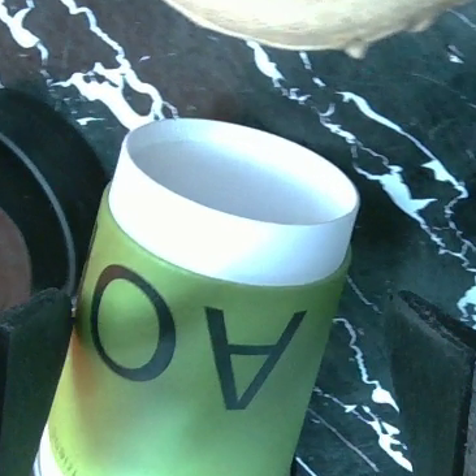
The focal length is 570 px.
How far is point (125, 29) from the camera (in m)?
0.17
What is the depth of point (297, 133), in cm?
16.6
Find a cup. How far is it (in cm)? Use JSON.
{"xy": [219, 254], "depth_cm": 11.9}
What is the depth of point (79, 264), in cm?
19.8
